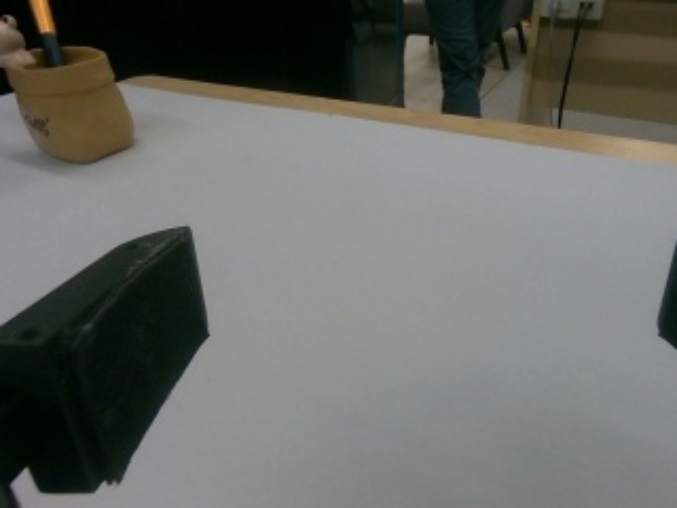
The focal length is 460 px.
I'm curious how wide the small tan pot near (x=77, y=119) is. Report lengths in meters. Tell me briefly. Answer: The small tan pot near (x=77, y=119) is approximately 0.077 m in width.
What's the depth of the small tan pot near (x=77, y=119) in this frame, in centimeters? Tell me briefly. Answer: The small tan pot near (x=77, y=119) lies at roughly 36.6 cm from the camera.
